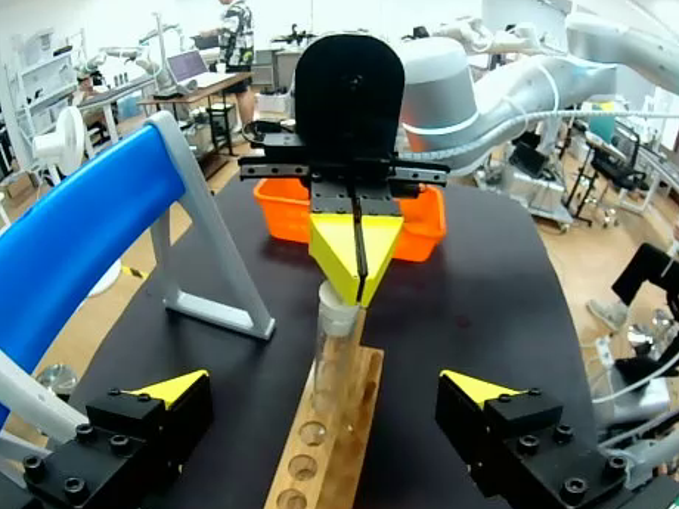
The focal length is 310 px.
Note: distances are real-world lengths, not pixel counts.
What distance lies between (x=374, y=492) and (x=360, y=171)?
0.954ft

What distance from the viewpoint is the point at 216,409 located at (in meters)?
0.30

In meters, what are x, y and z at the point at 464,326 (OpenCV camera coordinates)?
(0.173, 0.099, 0.401)

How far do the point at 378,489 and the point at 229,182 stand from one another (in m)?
0.63

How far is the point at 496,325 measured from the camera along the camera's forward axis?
0.40m

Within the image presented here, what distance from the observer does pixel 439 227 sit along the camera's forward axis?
0.46m

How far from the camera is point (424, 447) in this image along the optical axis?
0.915 feet

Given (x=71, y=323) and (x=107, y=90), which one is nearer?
(x=71, y=323)

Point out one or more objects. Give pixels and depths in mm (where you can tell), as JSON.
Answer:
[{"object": "tube", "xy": [334, 357]}, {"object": "rack", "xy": [316, 469], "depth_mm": 194}]

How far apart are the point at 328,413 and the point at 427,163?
0.666ft

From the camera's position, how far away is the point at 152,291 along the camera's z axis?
415mm

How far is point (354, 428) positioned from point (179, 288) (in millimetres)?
292

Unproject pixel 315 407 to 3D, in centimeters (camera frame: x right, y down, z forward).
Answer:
(-1.8, 12.3, 23.0)

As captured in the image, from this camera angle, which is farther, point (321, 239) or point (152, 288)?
point (152, 288)

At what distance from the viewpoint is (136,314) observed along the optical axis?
379 millimetres

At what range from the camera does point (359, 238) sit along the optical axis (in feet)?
0.50

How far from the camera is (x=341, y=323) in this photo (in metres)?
0.15

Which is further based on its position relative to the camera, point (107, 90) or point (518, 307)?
point (107, 90)
